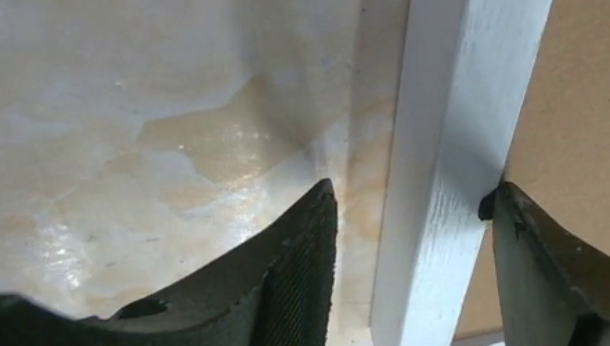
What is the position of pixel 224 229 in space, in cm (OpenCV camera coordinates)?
(-1.9, 1.4, 16.0)

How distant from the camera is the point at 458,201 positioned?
13.9 centimetres

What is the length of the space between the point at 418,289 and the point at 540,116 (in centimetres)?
5.6

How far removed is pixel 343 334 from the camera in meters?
0.212

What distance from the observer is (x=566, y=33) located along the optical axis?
0.124 metres

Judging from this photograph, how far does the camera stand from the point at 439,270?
0.156 meters

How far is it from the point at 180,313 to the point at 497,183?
0.086m

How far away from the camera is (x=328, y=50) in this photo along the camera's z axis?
125mm

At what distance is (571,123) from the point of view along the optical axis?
0.144 m

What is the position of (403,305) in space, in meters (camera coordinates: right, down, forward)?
(0.028, 0.037, 0.168)

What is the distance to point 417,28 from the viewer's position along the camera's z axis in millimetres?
120

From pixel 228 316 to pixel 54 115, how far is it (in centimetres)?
7.2

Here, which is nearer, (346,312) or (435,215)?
(435,215)

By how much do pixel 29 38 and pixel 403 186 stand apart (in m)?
0.085

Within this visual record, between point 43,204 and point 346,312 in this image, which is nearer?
point 43,204

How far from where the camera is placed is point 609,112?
0.471 feet

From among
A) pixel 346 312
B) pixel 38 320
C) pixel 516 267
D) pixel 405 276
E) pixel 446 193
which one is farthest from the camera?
pixel 346 312

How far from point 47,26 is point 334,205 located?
0.066 metres

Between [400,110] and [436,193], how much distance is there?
0.069 feet

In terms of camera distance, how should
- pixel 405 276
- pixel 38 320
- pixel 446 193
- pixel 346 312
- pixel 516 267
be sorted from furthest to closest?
pixel 346 312 > pixel 405 276 > pixel 446 193 > pixel 516 267 > pixel 38 320

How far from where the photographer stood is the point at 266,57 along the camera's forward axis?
0.406ft

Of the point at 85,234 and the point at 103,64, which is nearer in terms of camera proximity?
the point at 103,64

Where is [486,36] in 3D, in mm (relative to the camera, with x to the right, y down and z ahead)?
(34, -25, 106)
